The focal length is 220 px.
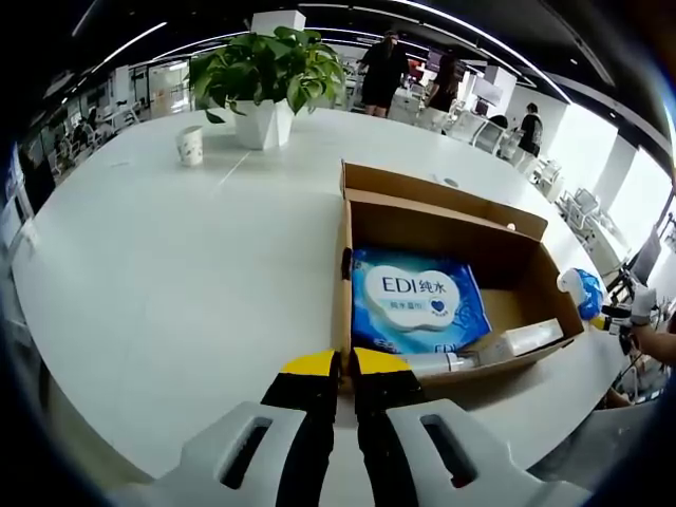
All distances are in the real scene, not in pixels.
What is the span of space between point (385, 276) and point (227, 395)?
0.20m

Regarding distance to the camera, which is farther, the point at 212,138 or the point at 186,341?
the point at 212,138

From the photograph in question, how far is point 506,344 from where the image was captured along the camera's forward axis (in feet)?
0.50

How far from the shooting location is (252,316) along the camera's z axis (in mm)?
205

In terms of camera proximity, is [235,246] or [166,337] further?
[235,246]

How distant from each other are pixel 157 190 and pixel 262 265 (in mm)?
326

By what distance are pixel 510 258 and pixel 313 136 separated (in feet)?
1.84

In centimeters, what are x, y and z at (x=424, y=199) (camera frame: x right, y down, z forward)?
(13.6, -9.0, 36.1)

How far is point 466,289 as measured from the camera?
23.0 cm

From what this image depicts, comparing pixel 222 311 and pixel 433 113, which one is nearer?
pixel 222 311

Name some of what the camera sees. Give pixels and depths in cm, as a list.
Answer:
- plant (269,79): 32.1 cm
- white bottle (507,343): 15.1 cm
- cup (190,146): 35.8 cm
- blue pack (417,301): 21.1 cm
- open box (444,227): 22.7 cm

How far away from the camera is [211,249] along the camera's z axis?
25.2 centimetres

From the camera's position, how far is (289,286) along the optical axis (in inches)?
9.35

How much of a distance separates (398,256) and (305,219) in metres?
0.15

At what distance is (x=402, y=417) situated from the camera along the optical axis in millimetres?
53

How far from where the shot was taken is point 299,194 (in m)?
0.36

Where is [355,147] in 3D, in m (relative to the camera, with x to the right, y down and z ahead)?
(0.027, -0.277, 0.550)

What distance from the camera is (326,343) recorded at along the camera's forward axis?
20.1 centimetres
